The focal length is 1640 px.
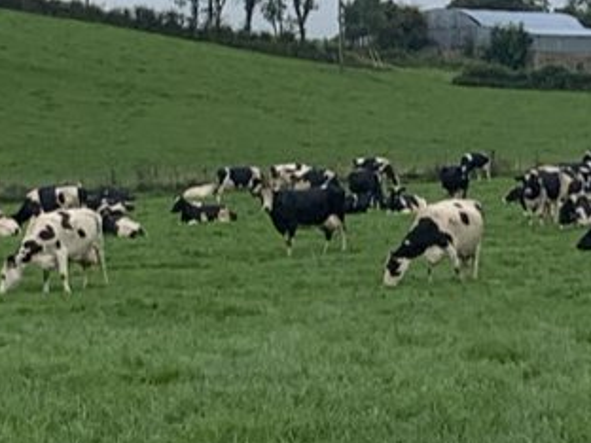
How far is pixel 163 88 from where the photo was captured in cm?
7381

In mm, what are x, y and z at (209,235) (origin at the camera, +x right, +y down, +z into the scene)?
(-1441, 242, 30694)

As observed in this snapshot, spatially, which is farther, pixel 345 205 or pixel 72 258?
pixel 345 205

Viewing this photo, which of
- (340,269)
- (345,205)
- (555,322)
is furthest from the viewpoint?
(345,205)

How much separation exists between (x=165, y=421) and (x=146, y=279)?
12.6m

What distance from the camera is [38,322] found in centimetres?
1787

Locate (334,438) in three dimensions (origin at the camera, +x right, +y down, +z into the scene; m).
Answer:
(0.24, 1.20, 9.37)

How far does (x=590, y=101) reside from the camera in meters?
73.1

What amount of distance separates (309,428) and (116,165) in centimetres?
4540

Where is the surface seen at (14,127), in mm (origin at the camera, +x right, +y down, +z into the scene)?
(-9808, -3462, 63437)

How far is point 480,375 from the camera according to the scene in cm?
1206

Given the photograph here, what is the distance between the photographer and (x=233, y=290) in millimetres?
21098

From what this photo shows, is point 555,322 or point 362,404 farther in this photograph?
point 555,322

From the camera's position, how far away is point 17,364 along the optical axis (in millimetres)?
13626

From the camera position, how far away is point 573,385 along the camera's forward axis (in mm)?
11261

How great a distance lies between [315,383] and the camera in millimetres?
11781

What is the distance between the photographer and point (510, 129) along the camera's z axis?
2524 inches

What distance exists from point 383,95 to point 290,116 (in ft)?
24.9

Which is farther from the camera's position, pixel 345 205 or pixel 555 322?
pixel 345 205

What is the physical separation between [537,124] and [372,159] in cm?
2050

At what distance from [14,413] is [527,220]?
2091 cm

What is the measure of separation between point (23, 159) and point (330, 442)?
158 feet

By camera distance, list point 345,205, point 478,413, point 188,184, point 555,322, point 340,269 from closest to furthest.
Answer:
1. point 478,413
2. point 555,322
3. point 340,269
4. point 345,205
5. point 188,184
